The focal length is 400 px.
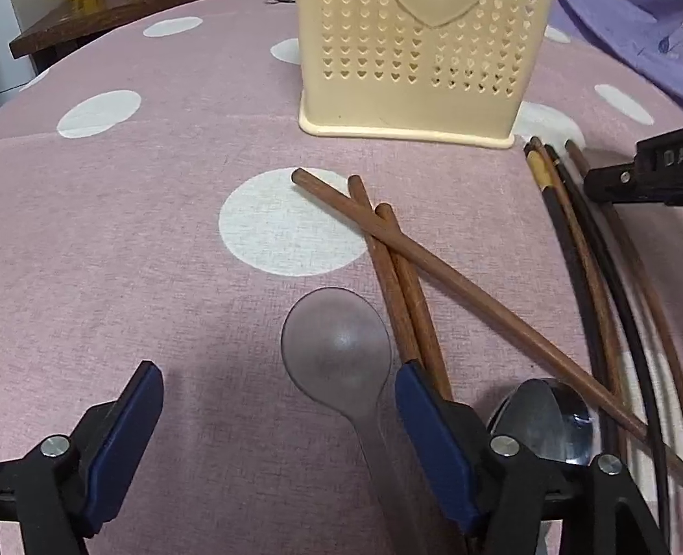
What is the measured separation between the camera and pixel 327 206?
181mm

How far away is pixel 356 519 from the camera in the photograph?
0.343 feet

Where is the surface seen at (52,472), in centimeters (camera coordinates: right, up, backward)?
(-5.3, -3.9, -5.5)

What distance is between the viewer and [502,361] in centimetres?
13.9

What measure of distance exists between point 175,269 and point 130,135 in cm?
12.3

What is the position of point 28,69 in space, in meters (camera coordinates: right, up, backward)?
(-0.610, 0.421, -0.533)

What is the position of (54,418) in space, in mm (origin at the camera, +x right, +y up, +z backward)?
(-101, -53, -111)

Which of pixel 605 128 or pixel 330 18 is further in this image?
pixel 605 128

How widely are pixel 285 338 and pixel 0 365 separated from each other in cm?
12.3

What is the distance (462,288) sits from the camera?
15.1cm

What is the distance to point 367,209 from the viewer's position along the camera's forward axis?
17.2 cm

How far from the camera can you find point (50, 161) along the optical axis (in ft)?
0.657

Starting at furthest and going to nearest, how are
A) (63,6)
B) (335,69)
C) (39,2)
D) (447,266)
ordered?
(63,6)
(39,2)
(335,69)
(447,266)

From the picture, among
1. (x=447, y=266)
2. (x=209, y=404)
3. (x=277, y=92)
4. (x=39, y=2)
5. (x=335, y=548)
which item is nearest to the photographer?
(x=335, y=548)

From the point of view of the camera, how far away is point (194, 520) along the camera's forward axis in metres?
0.099

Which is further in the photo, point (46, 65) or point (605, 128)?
point (46, 65)

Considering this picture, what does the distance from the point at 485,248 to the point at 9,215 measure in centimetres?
25.6

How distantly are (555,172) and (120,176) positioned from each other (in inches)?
9.65

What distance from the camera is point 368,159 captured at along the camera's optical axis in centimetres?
20.5

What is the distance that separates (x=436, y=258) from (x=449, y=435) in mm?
87

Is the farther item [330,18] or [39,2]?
[39,2]

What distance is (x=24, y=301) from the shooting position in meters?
0.138
